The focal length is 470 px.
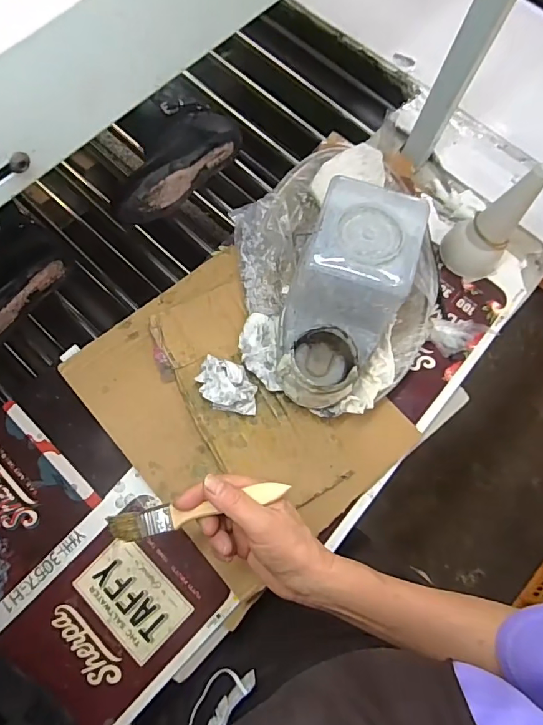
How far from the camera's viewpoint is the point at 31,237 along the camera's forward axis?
58.4cm

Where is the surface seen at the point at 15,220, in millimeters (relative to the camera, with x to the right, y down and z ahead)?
(-327, -179, 574)

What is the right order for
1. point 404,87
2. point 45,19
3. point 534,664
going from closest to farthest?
point 45,19 < point 534,664 < point 404,87

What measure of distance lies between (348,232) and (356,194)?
0.147 feet

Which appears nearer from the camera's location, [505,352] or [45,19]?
[45,19]

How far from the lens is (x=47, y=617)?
0.44 m

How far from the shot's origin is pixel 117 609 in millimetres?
442

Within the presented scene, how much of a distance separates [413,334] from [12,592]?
505mm

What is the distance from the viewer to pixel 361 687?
0.878 ft

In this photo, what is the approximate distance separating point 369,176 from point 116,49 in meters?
0.37

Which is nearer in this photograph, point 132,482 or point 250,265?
point 132,482

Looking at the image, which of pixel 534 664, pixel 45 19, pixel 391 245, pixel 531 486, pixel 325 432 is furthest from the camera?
pixel 531 486

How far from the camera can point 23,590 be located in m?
0.44

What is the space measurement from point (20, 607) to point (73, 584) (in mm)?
59

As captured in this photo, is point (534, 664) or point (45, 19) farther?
point (534, 664)

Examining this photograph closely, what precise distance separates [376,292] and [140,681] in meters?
0.43

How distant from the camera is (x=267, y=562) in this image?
1.117ft

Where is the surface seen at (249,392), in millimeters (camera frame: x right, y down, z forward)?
(-25, 34, 492)

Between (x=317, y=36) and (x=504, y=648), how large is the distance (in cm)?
86.5

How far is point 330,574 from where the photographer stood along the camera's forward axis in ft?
1.15

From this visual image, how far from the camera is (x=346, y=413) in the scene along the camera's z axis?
50.9 cm

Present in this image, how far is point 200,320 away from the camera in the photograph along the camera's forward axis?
538 millimetres

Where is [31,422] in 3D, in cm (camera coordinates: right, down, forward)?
(-27.0, 6.9, 49.6)
